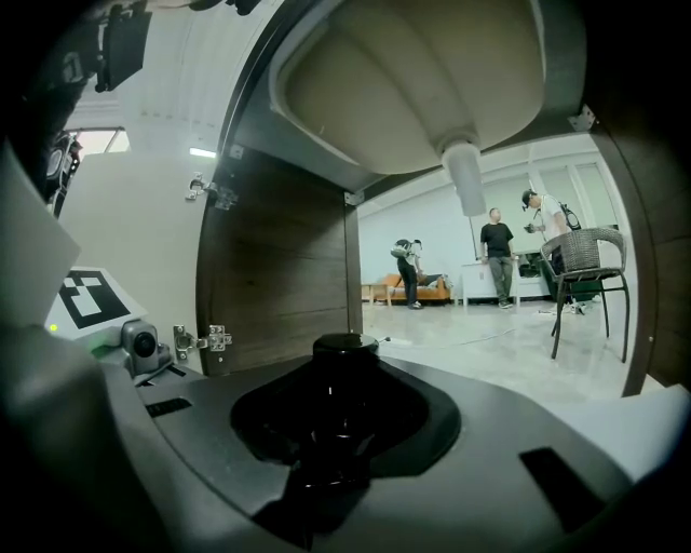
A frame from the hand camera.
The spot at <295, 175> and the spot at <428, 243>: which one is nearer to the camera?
the spot at <295, 175>

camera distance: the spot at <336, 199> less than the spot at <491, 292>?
yes

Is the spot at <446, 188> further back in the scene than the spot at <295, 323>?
yes

